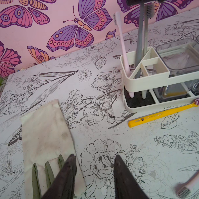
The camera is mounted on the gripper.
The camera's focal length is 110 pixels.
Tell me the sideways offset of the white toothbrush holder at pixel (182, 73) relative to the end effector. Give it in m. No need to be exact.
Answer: right by 0.16
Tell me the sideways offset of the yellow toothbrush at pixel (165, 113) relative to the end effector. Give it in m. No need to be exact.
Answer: right by 0.16
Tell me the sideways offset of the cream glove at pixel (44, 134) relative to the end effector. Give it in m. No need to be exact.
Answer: left by 0.13
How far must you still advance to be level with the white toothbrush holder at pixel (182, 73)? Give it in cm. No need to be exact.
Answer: 14
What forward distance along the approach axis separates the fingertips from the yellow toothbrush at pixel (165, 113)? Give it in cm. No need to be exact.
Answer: 15
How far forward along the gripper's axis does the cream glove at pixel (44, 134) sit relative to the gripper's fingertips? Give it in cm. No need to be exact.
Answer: 16
